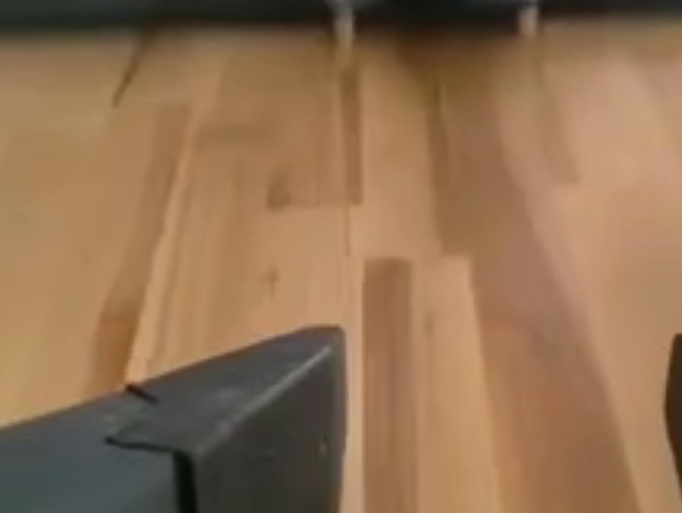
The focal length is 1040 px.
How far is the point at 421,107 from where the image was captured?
53.5cm

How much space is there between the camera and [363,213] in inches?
18.28

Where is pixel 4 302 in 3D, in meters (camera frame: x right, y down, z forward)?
(-0.134, 0.018, 0.430)

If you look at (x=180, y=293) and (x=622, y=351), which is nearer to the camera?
(x=622, y=351)

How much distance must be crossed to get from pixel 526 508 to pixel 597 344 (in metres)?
0.083

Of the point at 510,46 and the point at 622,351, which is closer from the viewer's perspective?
the point at 622,351

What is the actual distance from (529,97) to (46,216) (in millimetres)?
246

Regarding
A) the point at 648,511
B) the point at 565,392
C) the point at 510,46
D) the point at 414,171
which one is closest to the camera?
the point at 648,511

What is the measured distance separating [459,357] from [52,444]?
12.83 inches

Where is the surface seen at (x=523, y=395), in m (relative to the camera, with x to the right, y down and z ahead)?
(0.066, 0.050, 0.373)

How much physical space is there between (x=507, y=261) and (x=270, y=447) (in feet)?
1.175

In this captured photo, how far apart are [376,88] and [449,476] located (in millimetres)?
263

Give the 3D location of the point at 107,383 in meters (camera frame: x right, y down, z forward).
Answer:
(-0.084, 0.046, 0.390)

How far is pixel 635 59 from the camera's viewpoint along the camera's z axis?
1.854 ft

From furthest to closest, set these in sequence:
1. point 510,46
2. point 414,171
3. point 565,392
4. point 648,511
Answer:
1. point 510,46
2. point 414,171
3. point 565,392
4. point 648,511

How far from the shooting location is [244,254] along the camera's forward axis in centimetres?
44.6

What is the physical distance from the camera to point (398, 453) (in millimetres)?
355

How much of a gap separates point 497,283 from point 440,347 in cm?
4.4

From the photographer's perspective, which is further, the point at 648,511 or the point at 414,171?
the point at 414,171

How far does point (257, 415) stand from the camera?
0.272 feet

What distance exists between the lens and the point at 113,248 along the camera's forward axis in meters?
0.455

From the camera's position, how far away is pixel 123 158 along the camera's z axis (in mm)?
510

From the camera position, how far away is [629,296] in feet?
1.349
